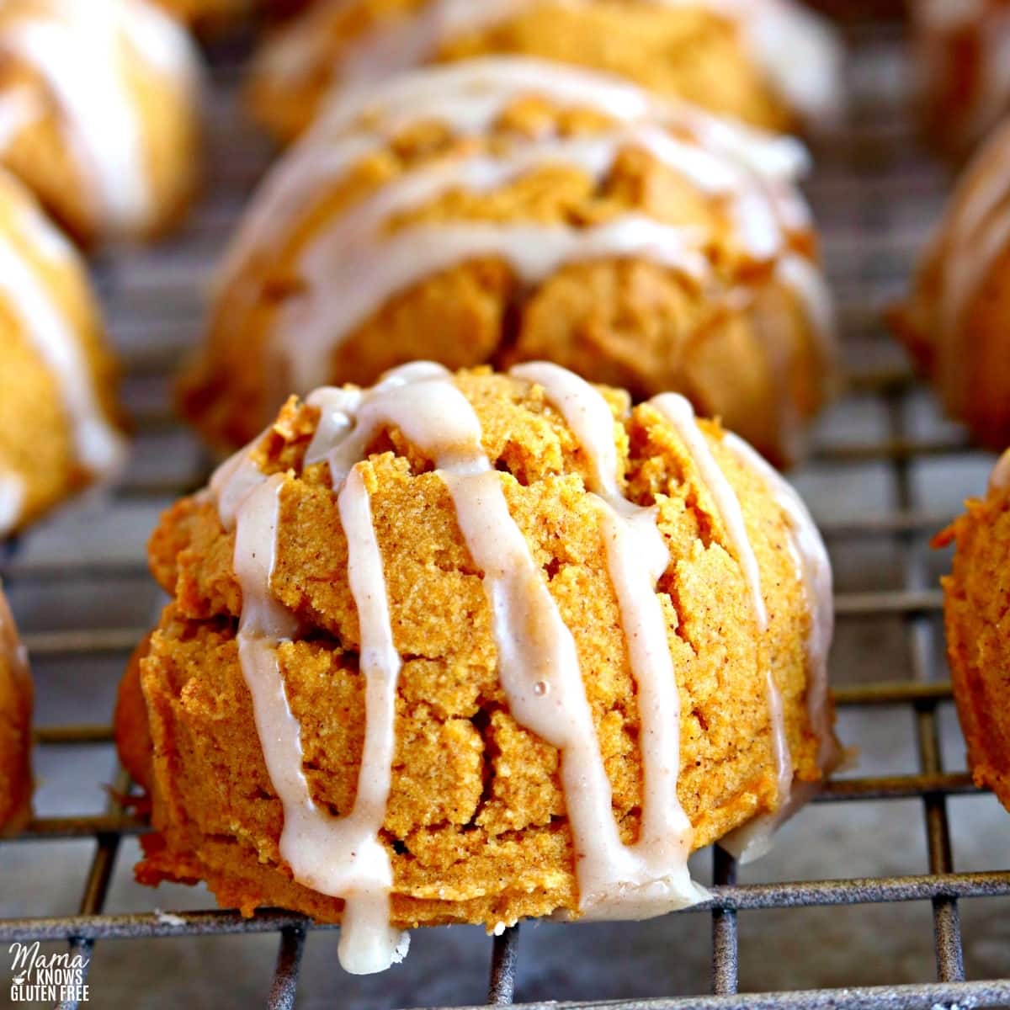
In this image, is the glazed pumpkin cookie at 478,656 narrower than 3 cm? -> No
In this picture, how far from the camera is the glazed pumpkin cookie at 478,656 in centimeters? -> 18.1 cm
